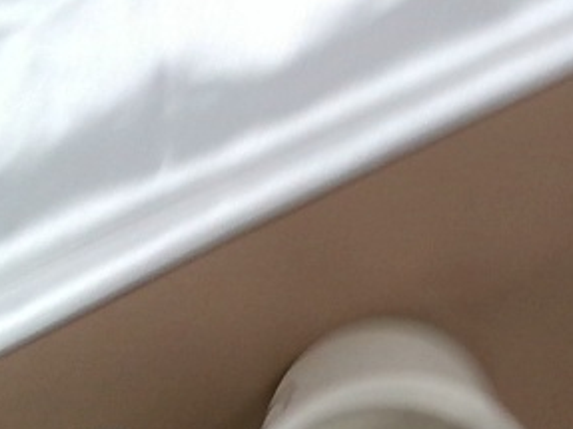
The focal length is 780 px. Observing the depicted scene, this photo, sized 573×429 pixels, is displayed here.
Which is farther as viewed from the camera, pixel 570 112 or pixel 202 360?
pixel 202 360

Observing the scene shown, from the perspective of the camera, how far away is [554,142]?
29.1cm

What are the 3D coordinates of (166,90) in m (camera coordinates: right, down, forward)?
(-0.044, -0.046, 0.295)

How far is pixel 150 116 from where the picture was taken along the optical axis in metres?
0.296

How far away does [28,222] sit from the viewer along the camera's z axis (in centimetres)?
30.6

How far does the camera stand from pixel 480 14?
27.9 centimetres

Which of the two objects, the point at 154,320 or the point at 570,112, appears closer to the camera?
the point at 570,112

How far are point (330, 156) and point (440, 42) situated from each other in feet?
0.195

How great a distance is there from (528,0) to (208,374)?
0.619ft

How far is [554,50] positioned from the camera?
27.7 cm

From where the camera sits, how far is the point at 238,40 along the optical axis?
11.45 inches

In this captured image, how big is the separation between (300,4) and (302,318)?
120mm

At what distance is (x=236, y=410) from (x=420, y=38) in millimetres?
160

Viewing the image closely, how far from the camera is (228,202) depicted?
0.297 m

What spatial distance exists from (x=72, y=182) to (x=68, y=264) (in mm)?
31

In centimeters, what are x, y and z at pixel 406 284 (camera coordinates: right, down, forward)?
(4.7, 2.7, 30.2)

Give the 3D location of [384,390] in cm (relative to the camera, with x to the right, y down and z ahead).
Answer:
(3.0, 5.3, 23.7)

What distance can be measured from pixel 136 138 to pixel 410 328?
0.411 feet

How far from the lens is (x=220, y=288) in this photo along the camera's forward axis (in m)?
0.309

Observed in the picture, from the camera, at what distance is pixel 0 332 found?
1.029ft
